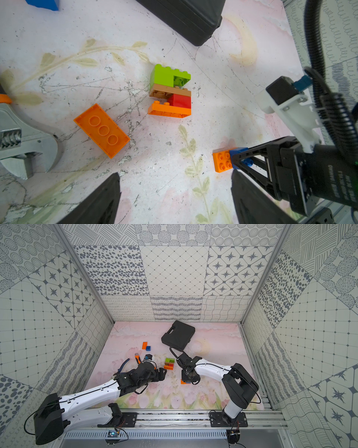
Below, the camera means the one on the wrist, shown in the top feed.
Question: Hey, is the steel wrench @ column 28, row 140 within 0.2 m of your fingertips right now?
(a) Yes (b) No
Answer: (a)

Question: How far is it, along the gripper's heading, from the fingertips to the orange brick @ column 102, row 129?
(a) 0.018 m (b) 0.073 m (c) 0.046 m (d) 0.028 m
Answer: (b)

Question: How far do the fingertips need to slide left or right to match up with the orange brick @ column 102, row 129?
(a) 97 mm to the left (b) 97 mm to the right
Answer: (a)

